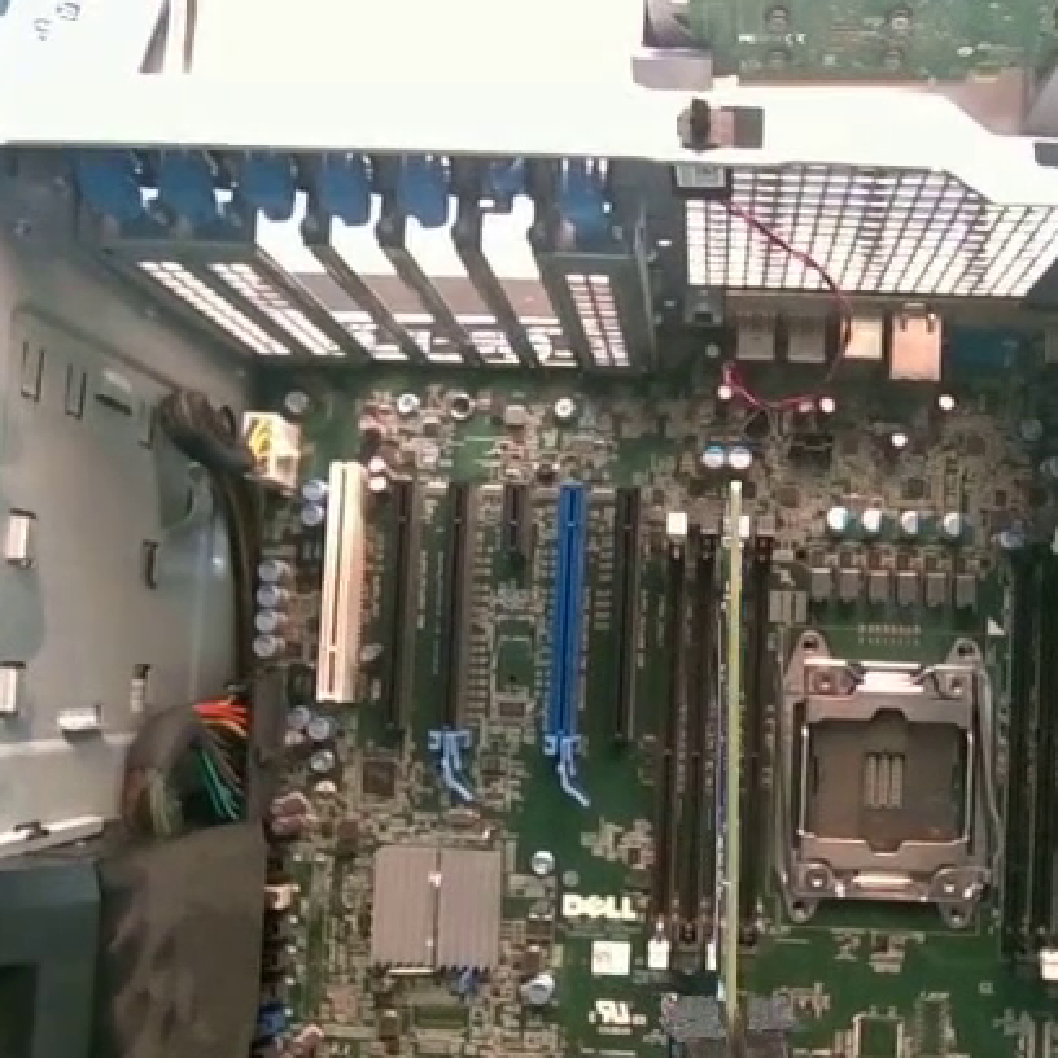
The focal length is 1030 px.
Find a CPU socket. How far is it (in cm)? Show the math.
Location: (888, 740)
Opposite edges: (883, 900), (894, 661)
Span in pixels = √((894 - 883)² + (900 - 661)²) = 239 px
Physical span ≈ 8.4 cm
Depth = focal length × physical span / span in pixels = 1030 × 8.4 / 239 = 36.2 cm
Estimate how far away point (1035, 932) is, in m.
0.358
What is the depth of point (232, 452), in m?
0.326
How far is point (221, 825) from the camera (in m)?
0.318
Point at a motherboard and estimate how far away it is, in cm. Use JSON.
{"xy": [698, 688], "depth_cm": 36.8}
